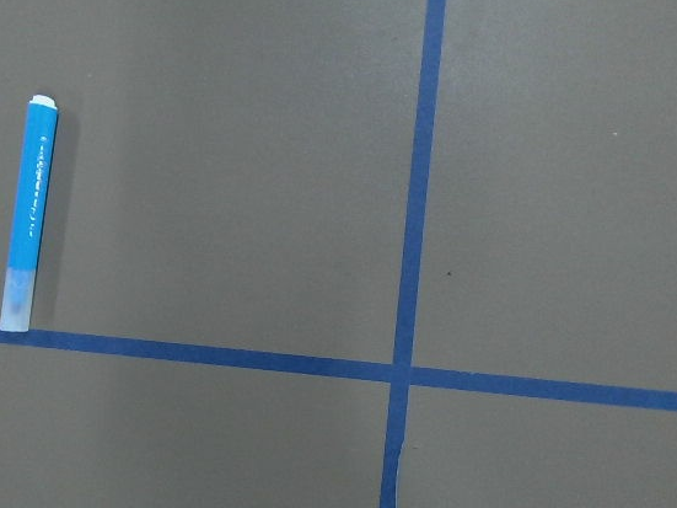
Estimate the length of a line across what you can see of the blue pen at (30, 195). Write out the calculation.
Physical span: about 13.4 cm
Opposite edges: (13, 331), (44, 96)
Span in the image = sqrt((44 - 13)^2 + (331 - 96)^2) = 237 px
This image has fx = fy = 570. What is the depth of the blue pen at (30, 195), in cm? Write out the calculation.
Distance from the camera = focal length * physical span / span in the image = 570 * 13.4 / 237 = 32.2 cm
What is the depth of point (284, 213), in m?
0.318
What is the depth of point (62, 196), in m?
0.328
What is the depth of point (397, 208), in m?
0.313
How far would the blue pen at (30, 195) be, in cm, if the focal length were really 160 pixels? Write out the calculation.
Distance from the camera = focal length * physical span / span in the image = 160 * 13.4 / 237 = 9.0 cm
